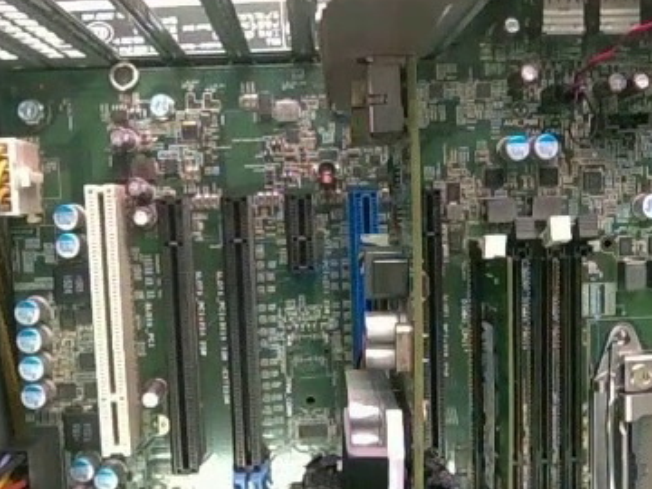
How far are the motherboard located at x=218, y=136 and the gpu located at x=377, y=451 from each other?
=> My estimate is 13.4 centimetres.
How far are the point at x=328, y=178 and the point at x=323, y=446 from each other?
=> My estimate is 9.0 centimetres.
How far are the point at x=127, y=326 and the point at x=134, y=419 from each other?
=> My estimate is 3.0 centimetres.
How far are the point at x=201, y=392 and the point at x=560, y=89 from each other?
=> My estimate is 15.1 centimetres.
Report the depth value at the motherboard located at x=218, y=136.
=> It's roughly 23.4 centimetres from the lens.
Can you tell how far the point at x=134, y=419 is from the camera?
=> About 22.9 centimetres.
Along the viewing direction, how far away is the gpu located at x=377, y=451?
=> It's 13.2 centimetres away.
